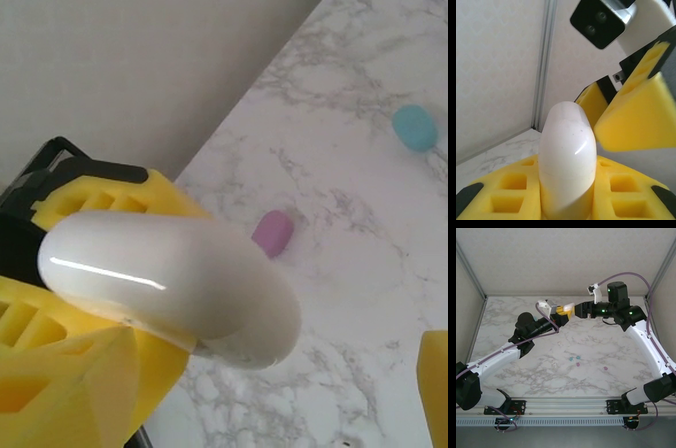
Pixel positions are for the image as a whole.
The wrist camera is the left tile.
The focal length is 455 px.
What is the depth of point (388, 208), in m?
0.511
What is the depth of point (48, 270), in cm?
9.8
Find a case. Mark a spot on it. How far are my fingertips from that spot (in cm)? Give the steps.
Where the fingertips would meet: at (277, 348), depth ≈ 9.3 cm
Case: at (166, 287), depth ≈ 8.3 cm
Forward = object depth - fingertip depth = 8.3 - 9.3 = -1.0 cm
Right of the fingertips ≈ -2.0 cm
Down from the fingertips ≈ -1.5 cm
Straight-line distance = √(forward² + right² + down²) = √((-1.0)² + (-2.0)² + (-1.5)²) = 2.7 cm
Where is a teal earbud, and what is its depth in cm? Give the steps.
Position in the image: (413, 126)
Edge pixels: (405, 106), (427, 151)
Apparent size = √((427 - 405)² + (151 - 106)²) = 50 px
Physical size ≈ 6.0 cm
Depth = focal length · physical size / apparent size = 455 · 6.0 / 50 = 54.6 cm
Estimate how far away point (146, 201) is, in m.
0.130
